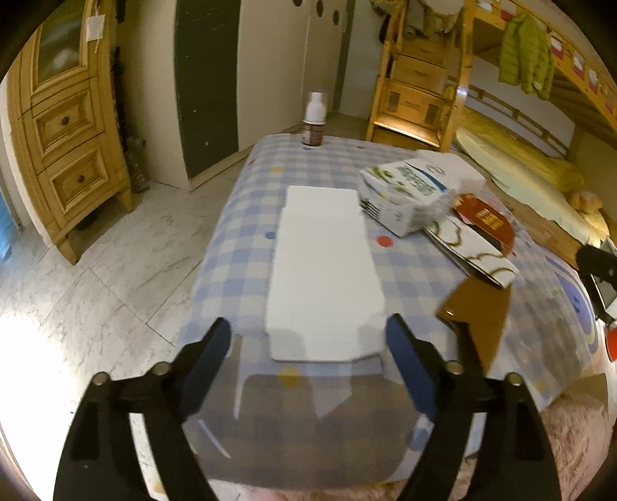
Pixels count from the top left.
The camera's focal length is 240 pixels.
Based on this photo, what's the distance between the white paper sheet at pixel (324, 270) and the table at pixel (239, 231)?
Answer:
3 inches
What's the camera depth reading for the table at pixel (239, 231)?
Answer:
8 inches
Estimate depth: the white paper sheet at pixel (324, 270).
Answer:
7 inches
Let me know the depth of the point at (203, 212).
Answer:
35 inches
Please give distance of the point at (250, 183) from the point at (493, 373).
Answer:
12 inches
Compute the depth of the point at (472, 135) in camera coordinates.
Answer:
40 inches
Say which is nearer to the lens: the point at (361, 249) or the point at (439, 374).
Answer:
the point at (439, 374)
